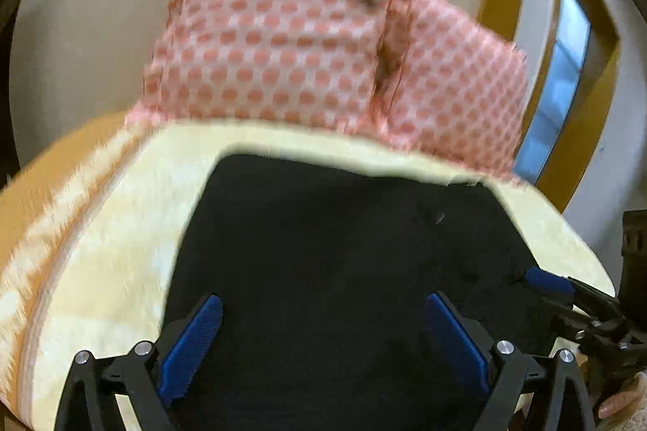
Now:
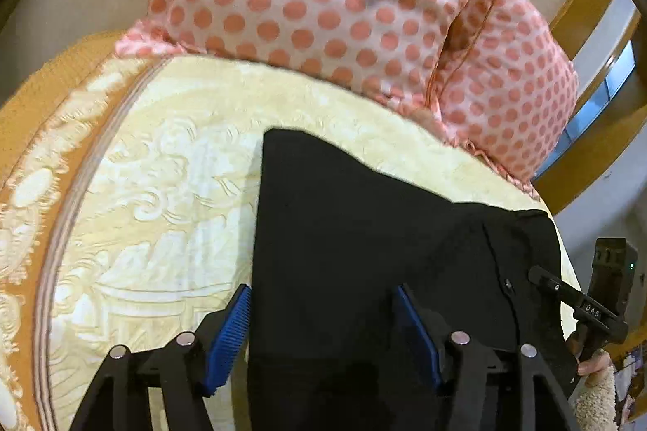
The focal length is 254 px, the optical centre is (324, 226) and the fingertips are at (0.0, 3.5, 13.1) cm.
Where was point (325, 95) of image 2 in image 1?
[278, 132]
